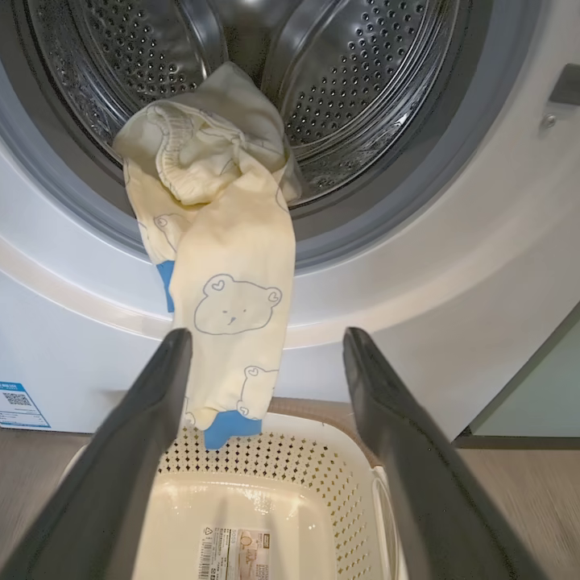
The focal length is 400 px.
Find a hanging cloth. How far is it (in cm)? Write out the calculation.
Location: (230, 275)
Edges: (159, 272), (294, 236)
Span in pixels = √((294 − 159)² + (272 − 236)²) = 140 px
True span ≈ 10.9 cm
Depth = focal length × true span / span in pixels = 400 × 10.9 / 140 = 31.1 cm
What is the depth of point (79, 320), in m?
0.352
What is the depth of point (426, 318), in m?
0.338
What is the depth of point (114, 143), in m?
0.357
